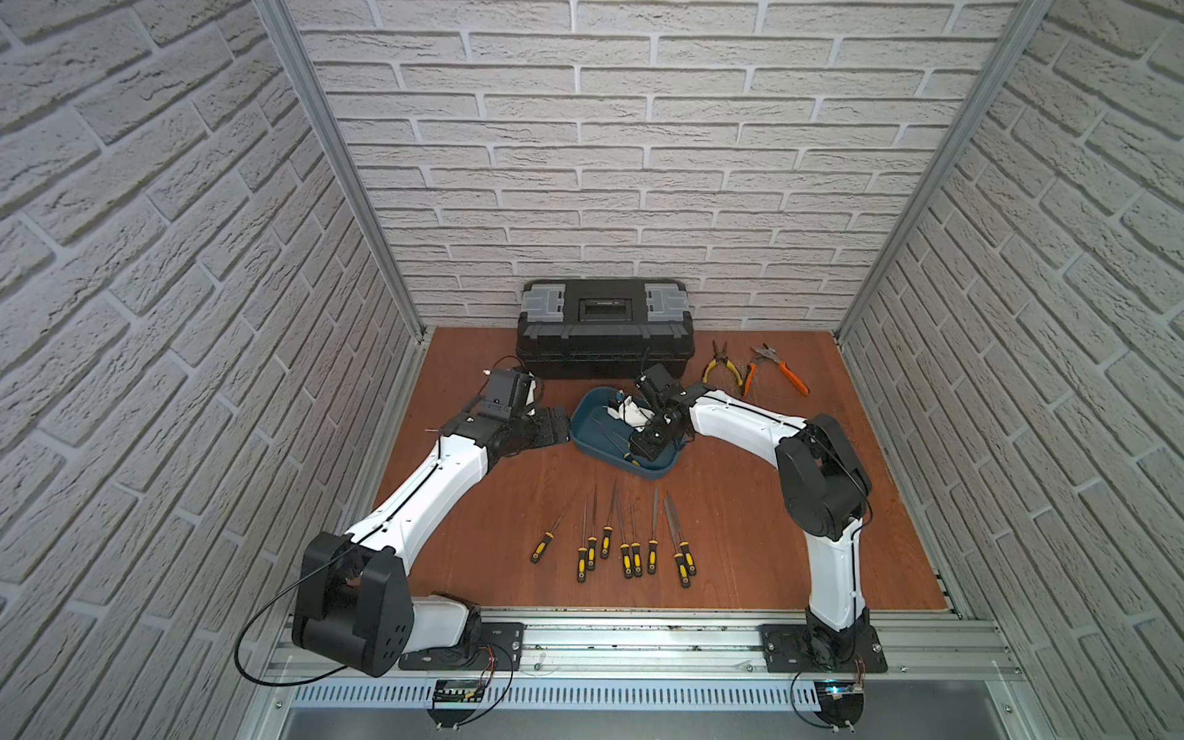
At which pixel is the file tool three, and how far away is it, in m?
(592, 541), 0.862 m
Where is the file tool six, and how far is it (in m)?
(636, 570), 0.824 m
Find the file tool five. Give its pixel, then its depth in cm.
(627, 557), 84.2 cm
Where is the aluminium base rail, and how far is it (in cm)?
(559, 645), 76.8 cm
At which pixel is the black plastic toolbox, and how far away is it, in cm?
(568, 328), 99.5 cm
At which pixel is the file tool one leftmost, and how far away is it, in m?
(537, 555), 0.846 m
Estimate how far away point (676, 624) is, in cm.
79.0
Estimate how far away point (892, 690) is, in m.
0.720
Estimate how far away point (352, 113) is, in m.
0.839
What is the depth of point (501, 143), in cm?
88.2
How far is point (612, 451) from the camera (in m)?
0.928
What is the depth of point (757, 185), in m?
0.953
